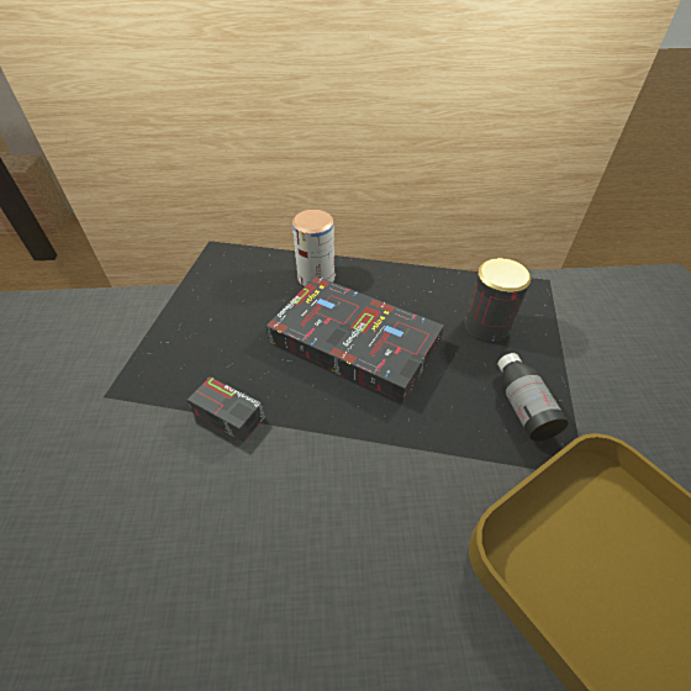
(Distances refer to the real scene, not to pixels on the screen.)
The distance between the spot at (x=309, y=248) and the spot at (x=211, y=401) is 290 millimeters.
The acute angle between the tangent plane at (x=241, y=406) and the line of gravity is 90°.
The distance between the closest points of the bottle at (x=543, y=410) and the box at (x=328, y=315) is 92 millimeters.
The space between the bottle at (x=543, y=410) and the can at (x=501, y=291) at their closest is 56 millimeters.
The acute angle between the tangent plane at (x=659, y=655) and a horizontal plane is 0°.
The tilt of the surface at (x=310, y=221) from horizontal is 0°.
